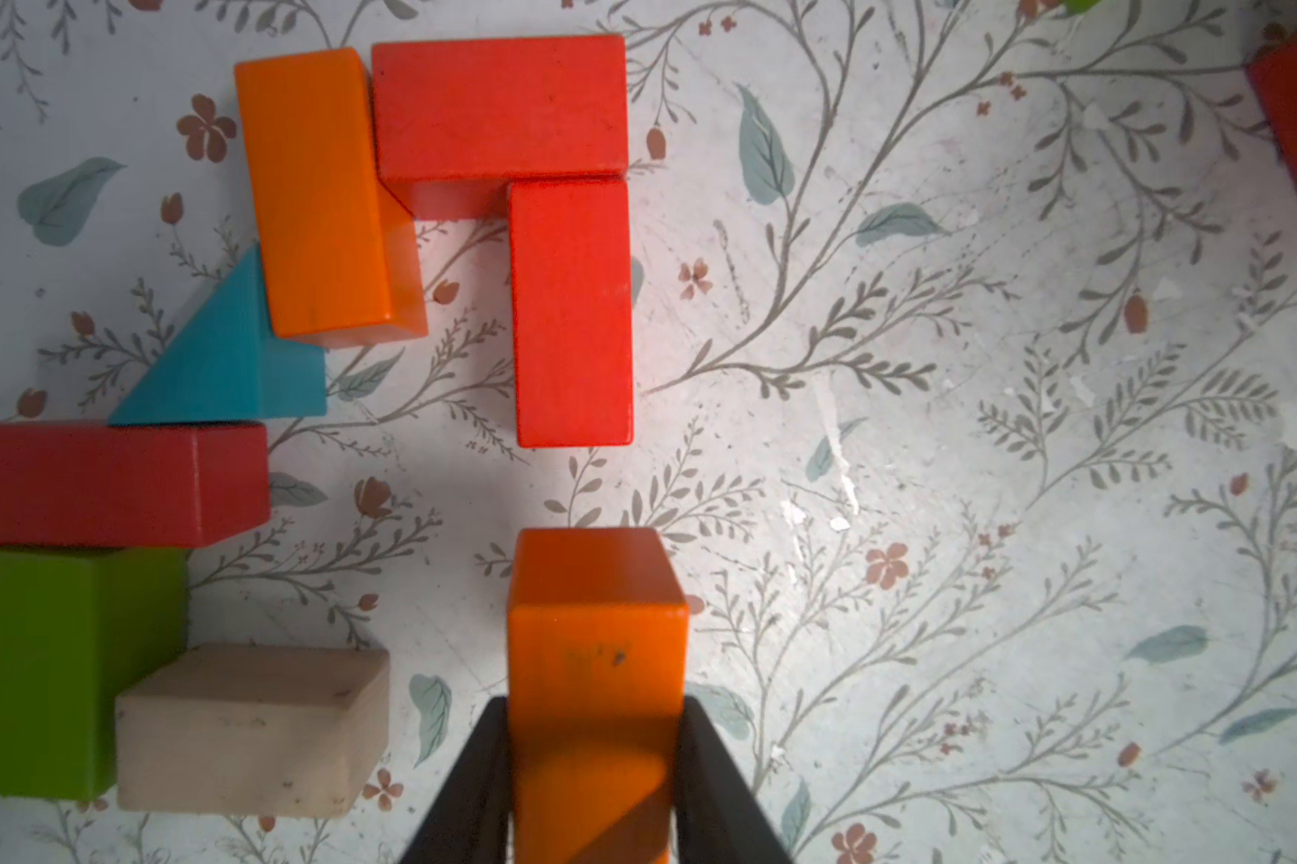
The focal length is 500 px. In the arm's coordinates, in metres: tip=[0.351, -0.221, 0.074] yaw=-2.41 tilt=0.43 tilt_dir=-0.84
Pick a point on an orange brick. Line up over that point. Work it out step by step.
Orange brick: pixel (316, 193)
Going straight down, the gripper lands at: (590, 720)
Offset right in the image: about -0.064 m
Offset up in the image: about 0.104 m
Image right, in the arm's axes = (cos(yaw), sin(yaw)) = (cos(-2.41), sin(-2.41)) = (-0.744, -0.668)
Image up, in the arm's axes = (-sin(yaw), cos(yaw)) = (0.668, -0.744)
Move = offset right * image right + offset up * image up = -0.064 * (-0.744, -0.668) + 0.104 * (0.668, -0.744) = (0.117, -0.035) m
Goal = tip + move = (0.351, -0.221) + (0.117, -0.035) = (0.468, -0.256) m
Length of the move = sqrt(0.117^2 + (-0.035)^2) = 0.122 m
Lined up to begin with (within 0.02 m)? 0.122 >= 0.02, so no
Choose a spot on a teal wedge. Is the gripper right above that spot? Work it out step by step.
Teal wedge: pixel (220, 366)
Going straight down, the gripper lands at: (590, 720)
Offset right in the image: about -0.089 m
Offset up in the image: about 0.066 m
Image right, in the arm's axes = (cos(yaw), sin(yaw)) = (cos(-2.41), sin(-2.41)) = (-0.744, -0.668)
Image up, in the arm's axes = (-sin(yaw), cos(yaw)) = (0.668, -0.744)
Move = offset right * image right + offset up * image up = -0.089 * (-0.744, -0.668) + 0.066 * (0.668, -0.744) = (0.110, 0.010) m
Goal = tip + move = (0.351, -0.221) + (0.110, 0.010) = (0.461, -0.211) m
Length of the move = sqrt(0.110^2 + 0.010^2) = 0.110 m
Lined up (within 0.02 m)? 0.110 >= 0.02, so no
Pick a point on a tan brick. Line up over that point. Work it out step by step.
Tan brick: pixel (249, 726)
Going straight down, the gripper lands at: (590, 720)
Offset right in the image: about -0.087 m
Offset up in the image: about -0.019 m
Image right, in the arm's axes = (cos(yaw), sin(yaw)) = (cos(-2.41), sin(-2.41)) = (-0.744, -0.668)
Image up, in the arm's axes = (-sin(yaw), cos(yaw)) = (0.668, -0.744)
Move = offset right * image right + offset up * image up = -0.087 * (-0.744, -0.668) + (-0.019) * (0.668, -0.744) = (0.052, 0.072) m
Goal = tip + move = (0.351, -0.221) + (0.052, 0.072) = (0.403, -0.149) m
Length of the move = sqrt(0.052^2 + 0.072^2) = 0.089 m
Lined up to begin with (within 0.02 m)? 0.089 >= 0.02, so no
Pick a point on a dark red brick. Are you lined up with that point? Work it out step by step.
Dark red brick: pixel (106, 483)
Going straight down, the gripper lands at: (590, 720)
Offset right in the image: about -0.118 m
Offset up in the image: about 0.040 m
Image right, in the arm's axes = (cos(yaw), sin(yaw)) = (cos(-2.41), sin(-2.41)) = (-0.744, -0.668)
Image up, in the arm's axes = (-sin(yaw), cos(yaw)) = (0.668, -0.744)
Move = offset right * image right + offset up * image up = -0.118 * (-0.744, -0.668) + 0.040 * (0.668, -0.744) = (0.115, 0.049) m
Goal = tip + move = (0.351, -0.221) + (0.115, 0.049) = (0.466, -0.172) m
Length of the move = sqrt(0.115^2 + 0.049^2) = 0.125 m
Lined up (within 0.02 m)? 0.125 >= 0.02, so no
